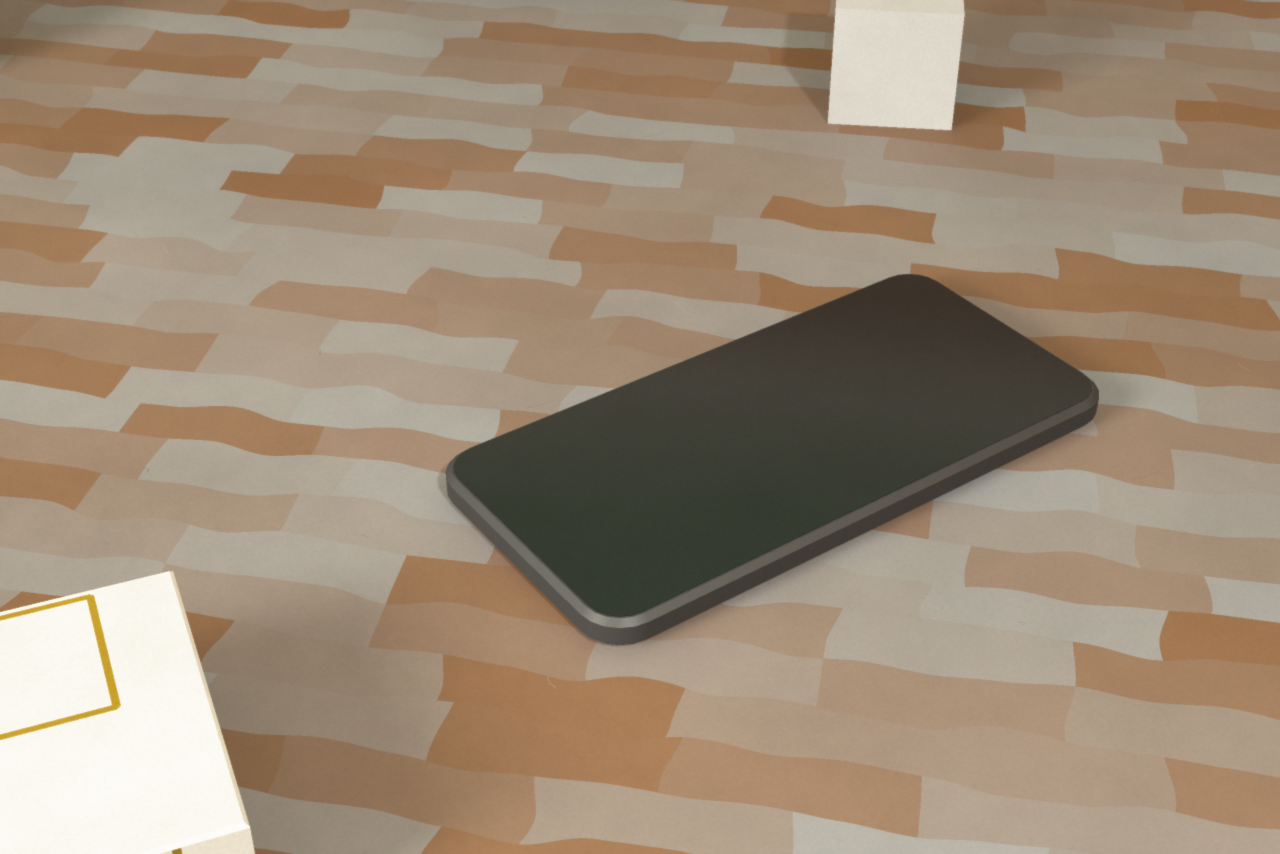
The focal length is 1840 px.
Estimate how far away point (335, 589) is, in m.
0.421
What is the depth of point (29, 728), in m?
0.346
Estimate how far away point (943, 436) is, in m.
0.455
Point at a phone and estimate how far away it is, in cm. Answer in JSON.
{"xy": [763, 453], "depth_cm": 44.9}
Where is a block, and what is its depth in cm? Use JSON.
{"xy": [895, 63], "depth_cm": 59.2}
